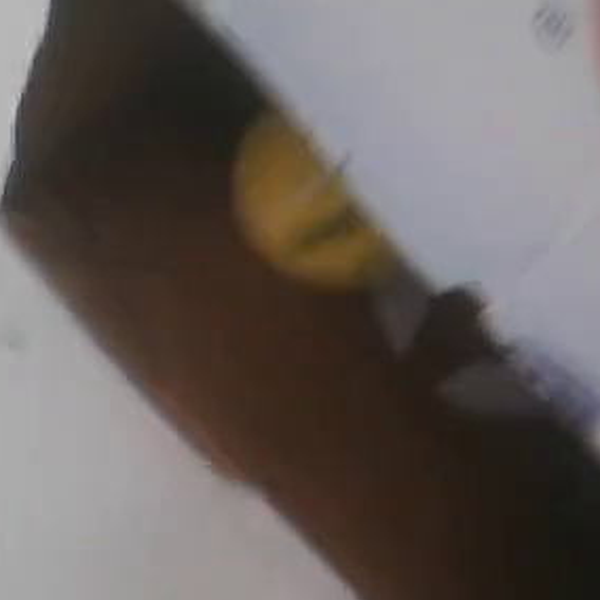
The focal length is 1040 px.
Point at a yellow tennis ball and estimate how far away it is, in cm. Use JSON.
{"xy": [303, 222], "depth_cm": 30.8}
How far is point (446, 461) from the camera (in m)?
0.32
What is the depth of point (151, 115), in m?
0.29
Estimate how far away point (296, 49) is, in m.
0.17
